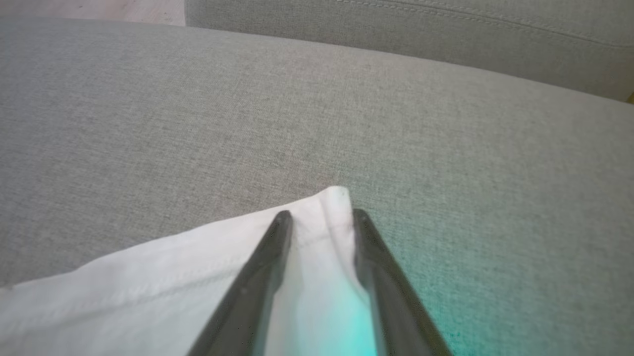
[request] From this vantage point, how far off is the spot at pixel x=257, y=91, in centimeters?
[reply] Close to 13.3 cm.
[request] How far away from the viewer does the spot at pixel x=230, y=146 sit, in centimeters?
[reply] It's about 11.5 cm away.
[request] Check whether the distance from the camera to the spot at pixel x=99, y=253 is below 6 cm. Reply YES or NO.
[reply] NO.
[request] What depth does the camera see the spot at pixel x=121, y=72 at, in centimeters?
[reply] I'd say 14.1 cm.
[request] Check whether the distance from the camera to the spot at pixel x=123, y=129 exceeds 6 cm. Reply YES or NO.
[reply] YES.
